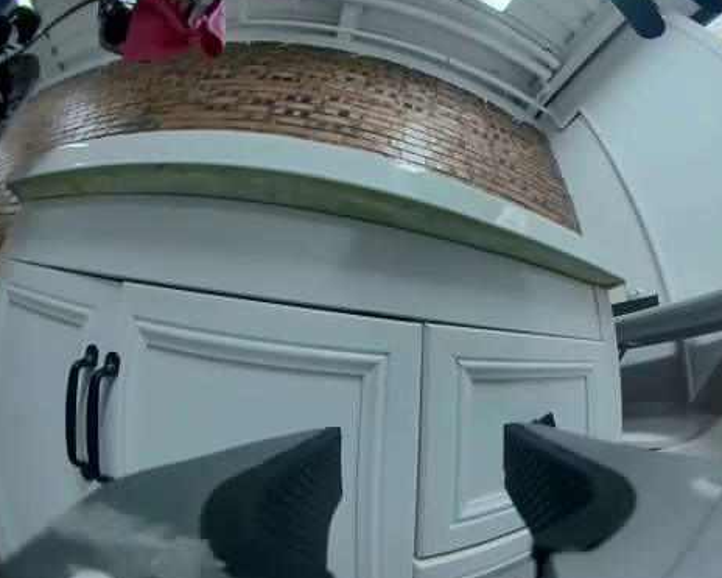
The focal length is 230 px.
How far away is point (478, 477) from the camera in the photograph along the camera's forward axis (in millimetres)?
161

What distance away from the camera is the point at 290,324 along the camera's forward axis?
19.0 centimetres

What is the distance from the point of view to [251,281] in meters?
0.199

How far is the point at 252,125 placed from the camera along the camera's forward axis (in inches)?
35.88

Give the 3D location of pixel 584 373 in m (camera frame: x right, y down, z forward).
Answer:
(0.278, 0.107, 0.201)

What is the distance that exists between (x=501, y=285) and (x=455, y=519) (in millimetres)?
243

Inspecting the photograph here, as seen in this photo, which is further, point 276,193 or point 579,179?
point 579,179

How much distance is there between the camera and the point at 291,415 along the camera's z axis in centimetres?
17.1

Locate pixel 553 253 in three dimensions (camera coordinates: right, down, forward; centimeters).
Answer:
(22.3, -4.7, 21.7)

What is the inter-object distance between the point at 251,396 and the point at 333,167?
7.81 inches

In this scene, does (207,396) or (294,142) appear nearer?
(207,396)

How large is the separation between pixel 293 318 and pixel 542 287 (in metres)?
0.282

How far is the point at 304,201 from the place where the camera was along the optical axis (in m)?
0.216

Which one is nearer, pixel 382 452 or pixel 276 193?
pixel 382 452

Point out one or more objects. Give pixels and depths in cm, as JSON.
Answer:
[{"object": "cabinet", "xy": [273, 371], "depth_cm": 18.0}, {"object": "brick wall", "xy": [305, 97], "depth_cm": 100.2}, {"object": "countertop", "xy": [305, 192], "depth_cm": 20.6}]

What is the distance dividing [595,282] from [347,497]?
0.428 meters

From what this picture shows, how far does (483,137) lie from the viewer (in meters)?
1.131

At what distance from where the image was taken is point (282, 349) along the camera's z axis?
0.598 feet
